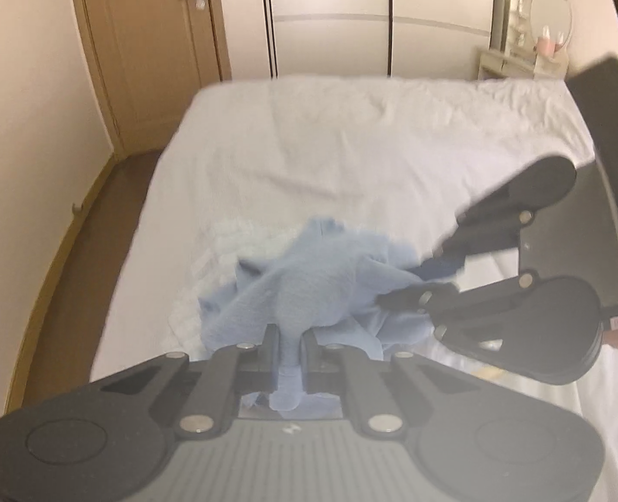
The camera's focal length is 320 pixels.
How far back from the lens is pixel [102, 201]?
Roughly 165.4 centimetres.
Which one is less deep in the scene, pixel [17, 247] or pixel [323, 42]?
Pixel [17, 247].
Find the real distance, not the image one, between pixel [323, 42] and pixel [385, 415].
Roughly 222.3 centimetres.
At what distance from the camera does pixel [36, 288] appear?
Roughly 102.3 centimetres.
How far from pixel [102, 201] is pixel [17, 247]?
Roughly 80.0 centimetres.
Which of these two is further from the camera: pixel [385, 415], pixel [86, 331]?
Pixel [86, 331].
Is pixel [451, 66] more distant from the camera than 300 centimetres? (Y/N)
N.
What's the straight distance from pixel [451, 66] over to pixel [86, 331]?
Roughly 256.9 centimetres.
